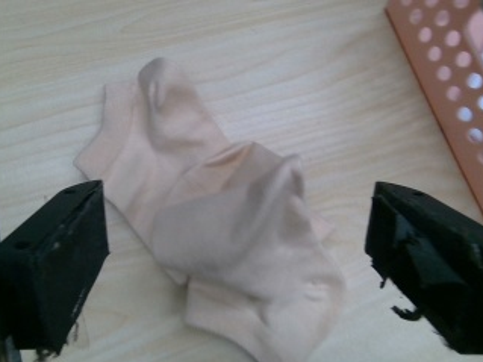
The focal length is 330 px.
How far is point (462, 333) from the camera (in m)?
0.07
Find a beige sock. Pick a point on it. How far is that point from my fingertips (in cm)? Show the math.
Where the fingertips would meet: pixel (235, 203), depth ≈ 11.4 cm
Beige sock: pixel (283, 297), depth ≈ 19.8 cm
Forward = object depth - fingertip depth = 19.8 - 11.4 = 8.4 cm
Right of the fingertips ≈ 3.6 cm
Down from the fingertips ≈ 6.2 cm
Straight-line distance = sqrt(forward^2 + right^2 + down^2) = sqrt(8.4^2 + 3.6^2 + 6.2^2) = 11.0 cm
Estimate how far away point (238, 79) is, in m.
0.23
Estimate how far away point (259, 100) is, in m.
0.23
